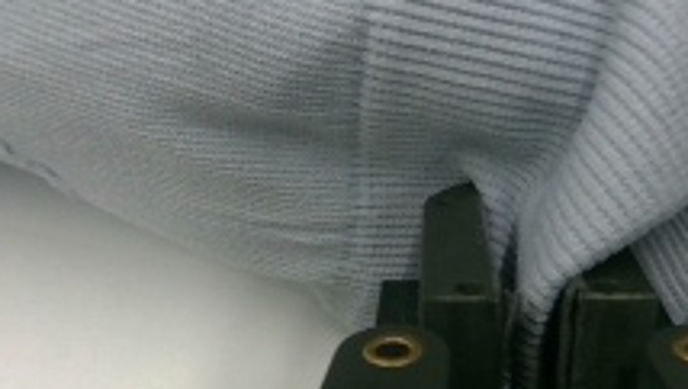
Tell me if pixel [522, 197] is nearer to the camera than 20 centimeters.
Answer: yes
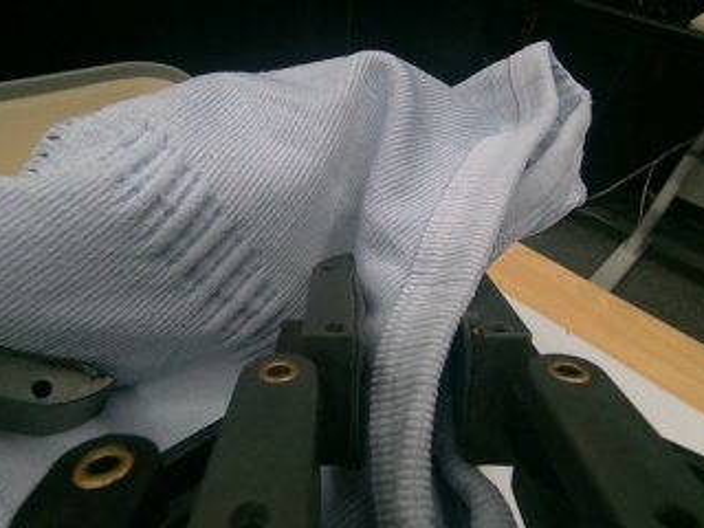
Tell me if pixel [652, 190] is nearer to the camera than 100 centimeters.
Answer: no
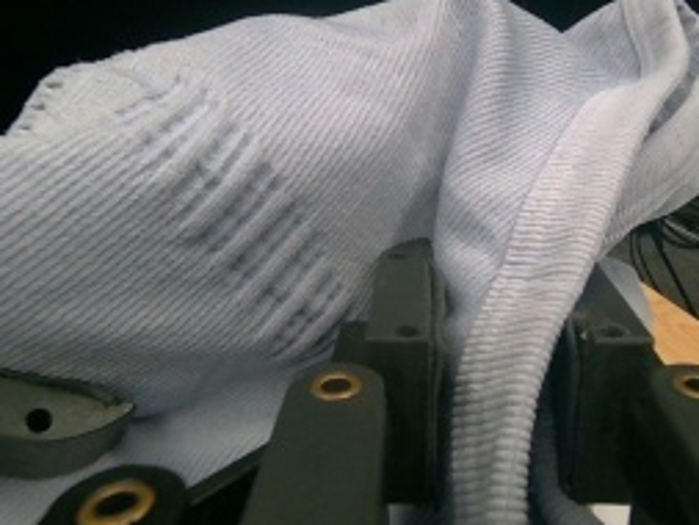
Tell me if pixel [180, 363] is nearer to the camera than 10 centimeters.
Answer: yes
